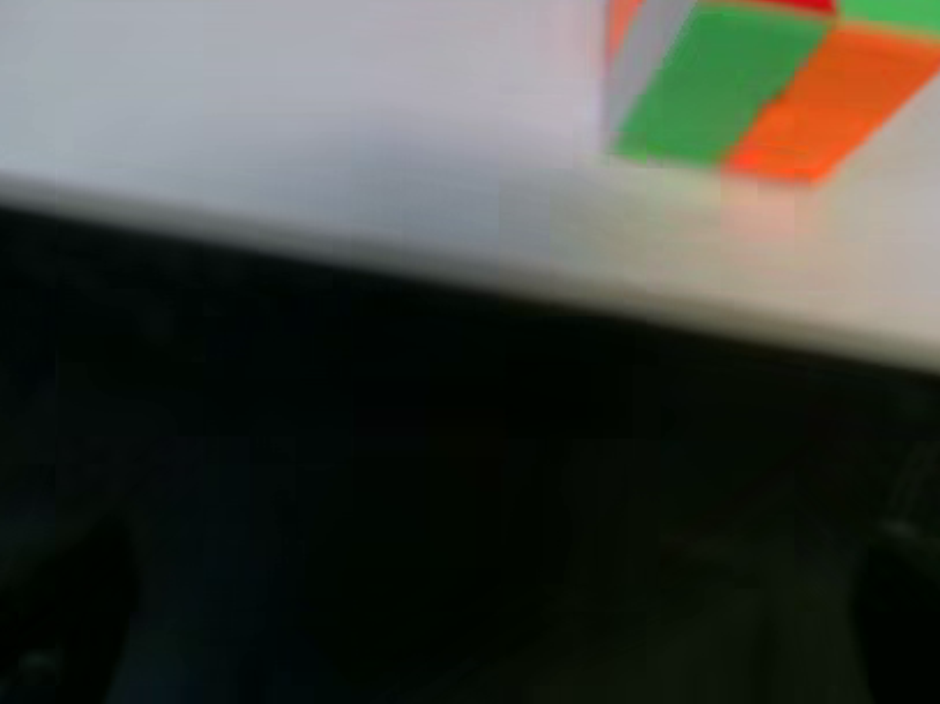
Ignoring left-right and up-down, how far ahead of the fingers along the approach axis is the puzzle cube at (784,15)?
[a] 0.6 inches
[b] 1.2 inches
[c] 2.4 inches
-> [c] 2.4 inches
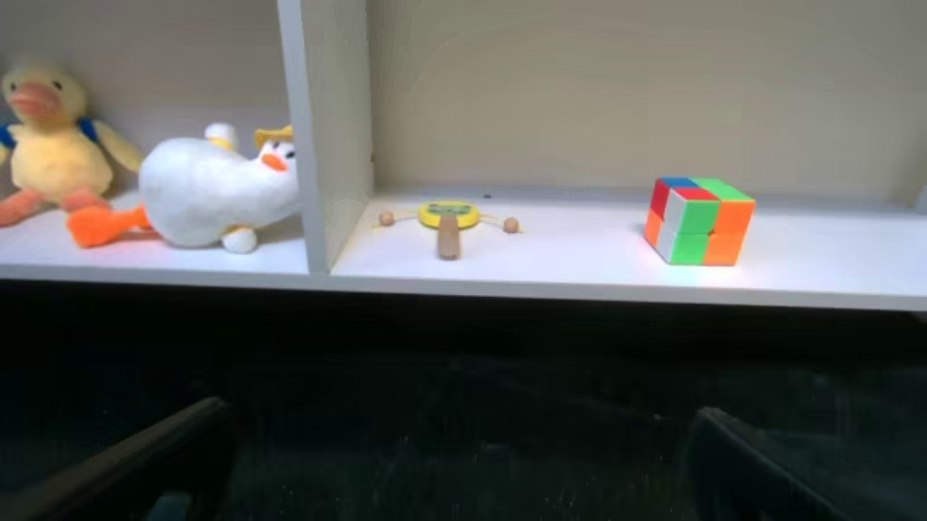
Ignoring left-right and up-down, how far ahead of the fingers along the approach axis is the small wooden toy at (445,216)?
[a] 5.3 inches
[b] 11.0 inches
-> [b] 11.0 inches
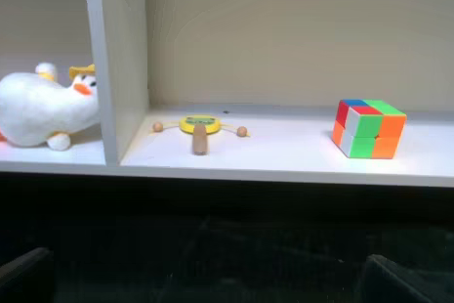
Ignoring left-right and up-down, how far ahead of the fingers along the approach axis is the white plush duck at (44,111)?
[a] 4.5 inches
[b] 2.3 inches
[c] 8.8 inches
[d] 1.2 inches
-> [c] 8.8 inches
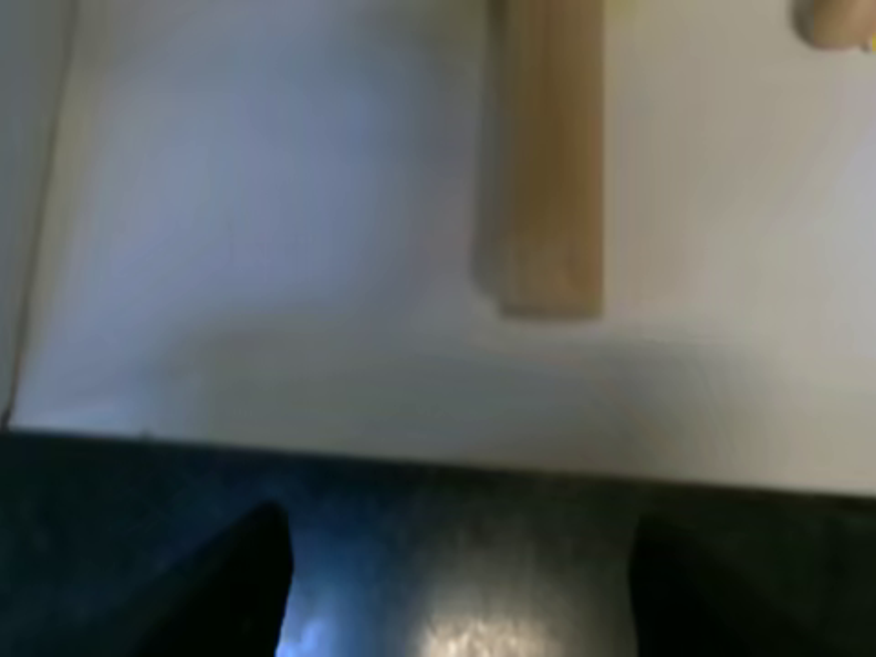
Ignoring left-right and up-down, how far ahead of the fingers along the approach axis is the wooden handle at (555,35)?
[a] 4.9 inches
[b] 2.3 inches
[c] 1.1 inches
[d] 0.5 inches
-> [c] 1.1 inches
